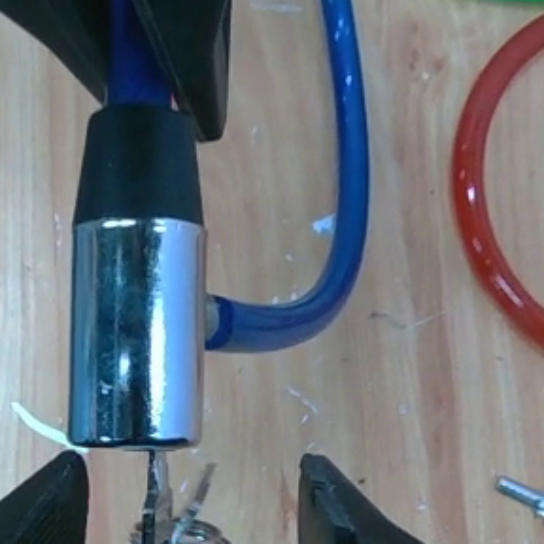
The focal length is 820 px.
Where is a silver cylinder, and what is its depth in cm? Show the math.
Position in the image: (136, 254)
Edges: (134, 446), (140, 219)
Size in pixels = √((140 − 134)² + (446 − 219)²) = 227 px
Actual size ≈ 3.8 cm
Depth = focal length × actual size ÷ size in pixels = 820 × 3.8 ÷ 227 = 13.7 cm
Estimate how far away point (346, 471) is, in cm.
32.4
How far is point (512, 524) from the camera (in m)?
0.33
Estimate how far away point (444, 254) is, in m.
0.34
